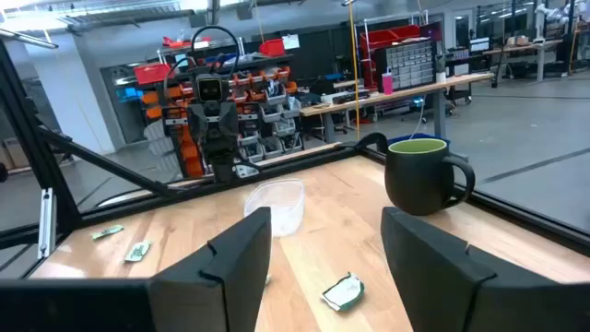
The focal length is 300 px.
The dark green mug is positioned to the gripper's right.
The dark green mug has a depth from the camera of 17 in.
